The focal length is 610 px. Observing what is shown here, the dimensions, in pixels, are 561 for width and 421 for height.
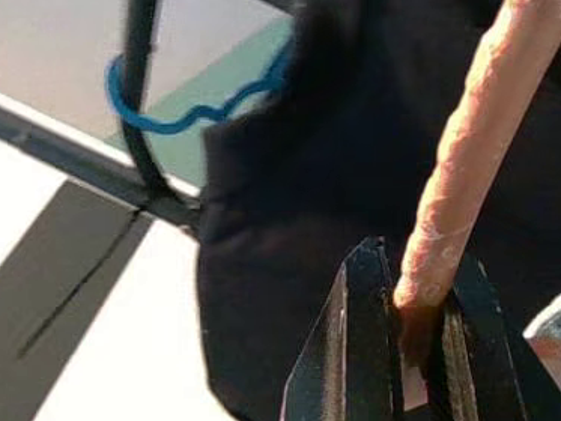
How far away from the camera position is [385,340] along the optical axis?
7.6 centimetres

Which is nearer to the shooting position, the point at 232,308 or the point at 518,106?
the point at 518,106

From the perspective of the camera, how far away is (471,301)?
0.266 feet

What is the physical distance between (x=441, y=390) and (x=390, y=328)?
0.010 meters

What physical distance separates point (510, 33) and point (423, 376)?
0.049m

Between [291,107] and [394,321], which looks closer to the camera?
[394,321]

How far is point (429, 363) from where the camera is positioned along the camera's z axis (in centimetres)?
8.4

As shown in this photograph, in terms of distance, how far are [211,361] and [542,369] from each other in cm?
34.5

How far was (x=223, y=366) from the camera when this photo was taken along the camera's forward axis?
399mm

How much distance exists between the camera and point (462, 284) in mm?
83

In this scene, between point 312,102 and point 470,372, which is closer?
point 470,372

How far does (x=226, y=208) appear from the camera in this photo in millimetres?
380

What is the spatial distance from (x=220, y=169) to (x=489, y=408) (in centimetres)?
31.2

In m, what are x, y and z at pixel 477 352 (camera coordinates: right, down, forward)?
(0.025, 0.018, 0.075)

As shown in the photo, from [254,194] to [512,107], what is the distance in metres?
0.308

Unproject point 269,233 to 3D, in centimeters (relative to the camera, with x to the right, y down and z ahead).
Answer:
(-0.5, 1.4, 37.5)

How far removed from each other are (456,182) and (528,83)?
1.6cm

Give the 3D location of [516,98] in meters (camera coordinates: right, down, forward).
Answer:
(0.026, -0.012, 0.064)

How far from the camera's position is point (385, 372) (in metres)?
0.073

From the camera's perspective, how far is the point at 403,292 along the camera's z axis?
8.3cm

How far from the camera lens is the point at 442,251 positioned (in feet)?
0.260
